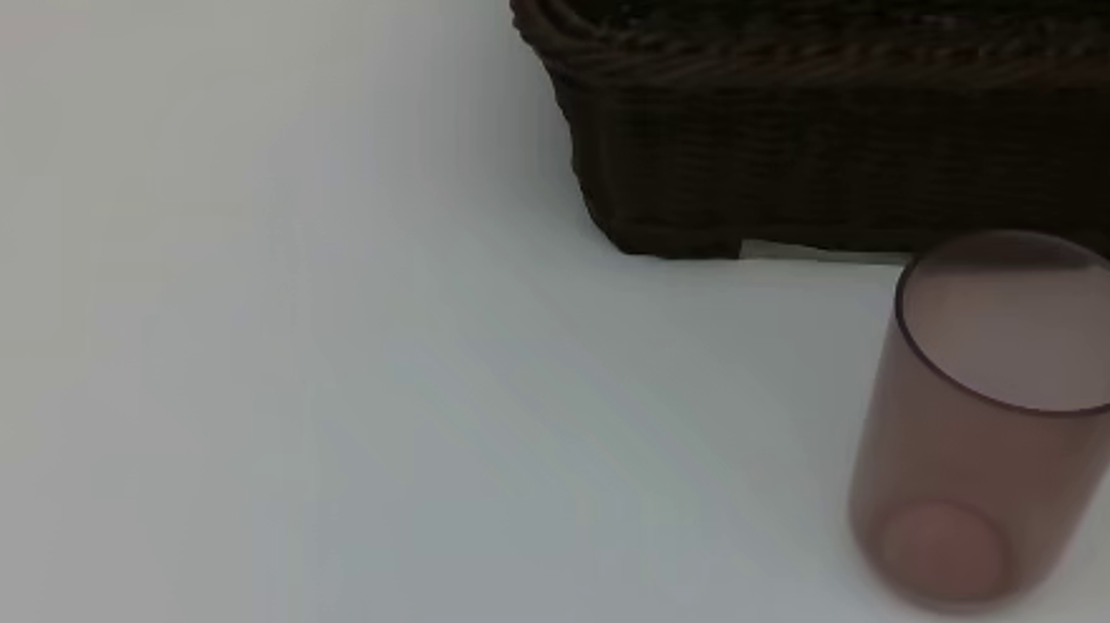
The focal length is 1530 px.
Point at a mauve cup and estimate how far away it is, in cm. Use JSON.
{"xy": [1025, 346], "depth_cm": 42.3}
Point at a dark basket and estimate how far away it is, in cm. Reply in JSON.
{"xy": [803, 49], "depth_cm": 45.7}
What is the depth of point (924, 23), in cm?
63.8
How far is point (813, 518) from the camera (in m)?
0.466
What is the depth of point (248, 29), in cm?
61.3
